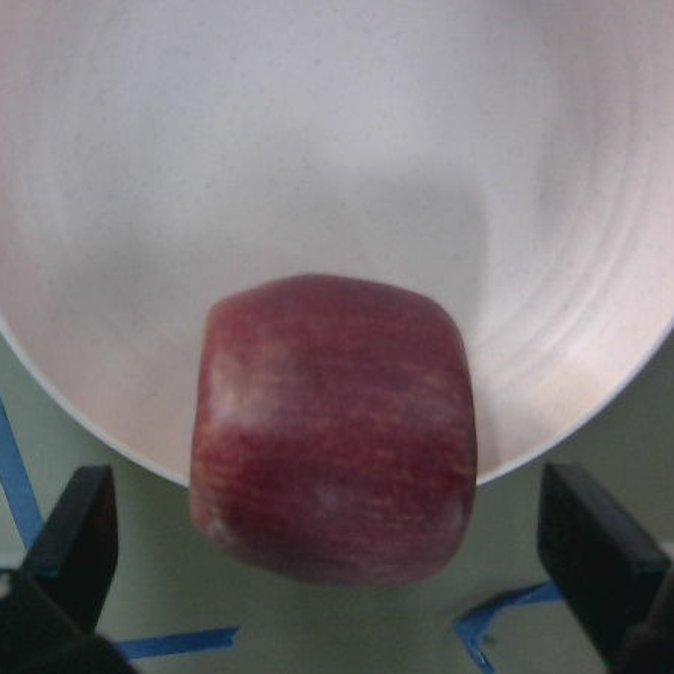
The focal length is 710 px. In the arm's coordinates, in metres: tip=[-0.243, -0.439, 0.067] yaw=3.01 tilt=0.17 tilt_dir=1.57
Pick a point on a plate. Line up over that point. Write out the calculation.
Plate: at (499, 133)
Spot straight below the gripper: (326, 480)
Offset right in the picture ≈ 0.052 m
Offset up in the picture ≈ 0.067 m
Picture right, in the arm's axes = (cos(yaw), sin(yaw)) = (cos(3.01), sin(3.01)) = (-0.991, 0.131)
Picture up, in the arm's axes = (-sin(yaw), cos(yaw)) = (-0.131, -0.991)
Move = offset right × picture right + offset up × picture up = 0.052 × (-0.991, 0.131) + 0.067 × (-0.131, -0.991) = (-0.060, -0.060) m
Target = tip + move = (-0.243, -0.439) + (-0.060, -0.060) = (-0.303, -0.499) m
Distance to move = √((-0.060)² + (-0.060)²) = 0.085 m
Lined up before moving (within 0.02 m)? 0.085 ≥ 0.02, so no
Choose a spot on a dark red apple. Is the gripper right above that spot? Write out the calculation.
Dark red apple: at (331, 476)
Spot straight below the gripper: (326, 480)
Offset right in the picture ≈ 0.001 m
Offset up in the picture ≈ 0.007 m
Picture right, in the arm's axes = (cos(yaw), sin(yaw)) = (cos(3.01), sin(3.01)) = (-0.991, 0.131)
Picture up, in the arm's axes = (-sin(yaw), cos(yaw)) = (-0.131, -0.991)
Move = offset right × picture right + offset up × picture up = 0.001 × (-0.991, 0.131) + 0.007 × (-0.131, -0.991) = (-0.002, -0.007) m
Target = tip + move = (-0.243, -0.439) + (-0.002, -0.007) = (-0.245, -0.446) m
Distance to move = √((-0.002)² + (-0.007)²) = 0.007 m
Lined up (within 0.02 m)? 0.007 < 0.02, so yes
